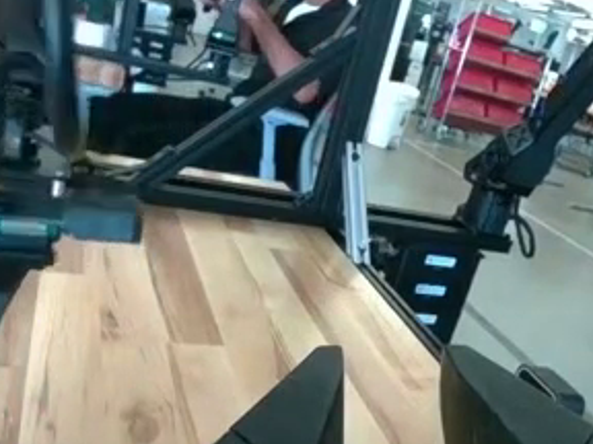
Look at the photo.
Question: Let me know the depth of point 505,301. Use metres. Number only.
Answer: 3.177

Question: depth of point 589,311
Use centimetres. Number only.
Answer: 333.2

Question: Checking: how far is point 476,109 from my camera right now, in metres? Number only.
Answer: 4.482

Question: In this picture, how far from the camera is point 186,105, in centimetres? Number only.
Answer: 185.8

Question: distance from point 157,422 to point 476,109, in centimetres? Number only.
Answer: 437.8

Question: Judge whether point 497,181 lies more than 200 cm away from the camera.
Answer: no

